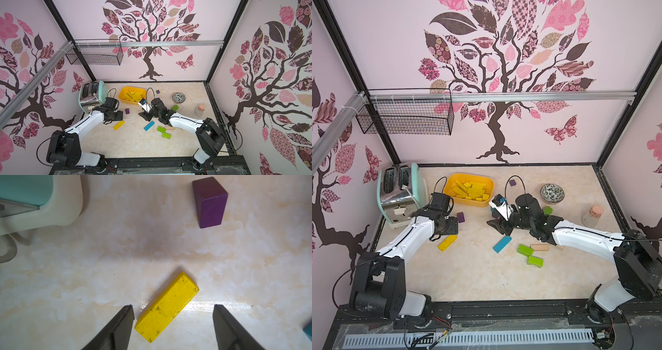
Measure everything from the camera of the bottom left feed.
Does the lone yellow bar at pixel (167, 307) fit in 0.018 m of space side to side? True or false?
false
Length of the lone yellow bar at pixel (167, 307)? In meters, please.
0.091 m, roughly.
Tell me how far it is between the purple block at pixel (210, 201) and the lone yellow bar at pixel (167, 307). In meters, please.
Just about 0.127 m.
